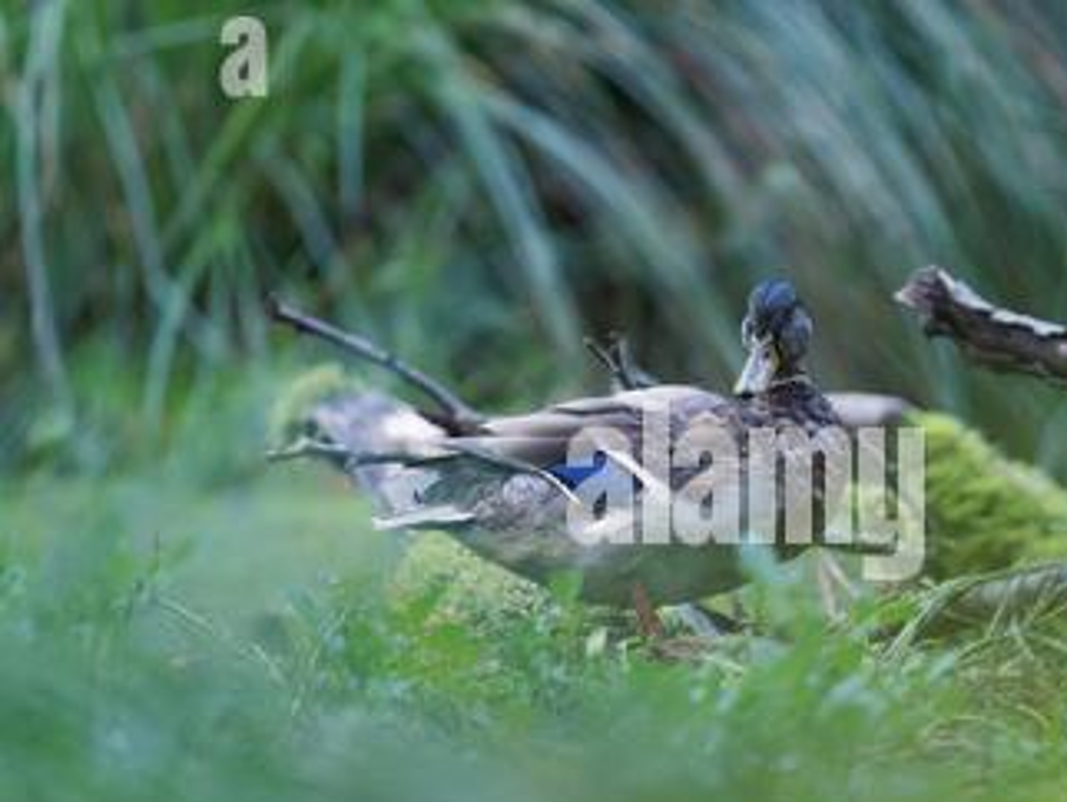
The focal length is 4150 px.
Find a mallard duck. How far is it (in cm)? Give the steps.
Pixel: (545, 472)
Endpoints: (299, 452), (883, 412)
Span in pixels = sqrt((883 - 299)^2 + (452 - 412)^2) = 585 px
Physical span ≈ 41.2 cm
Depth = focal length * physical span / span in pixels = 4150 * 41.2 / 585 = 292.3 cm
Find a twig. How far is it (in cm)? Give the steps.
Pixel: (379, 359)
Endpoints: (266, 299), (482, 422)
Span in pixels = sqrt((482 - 266)^2 + (422 - 299)^2) = 249 px
Physical span ≈ 18.7 cm
Depth = focal length * physical span / span in pixels = 4150 * 18.7 / 249 = 311.7 cm
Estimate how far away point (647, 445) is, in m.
2.893
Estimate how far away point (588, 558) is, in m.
2.921
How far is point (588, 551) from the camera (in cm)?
291.6
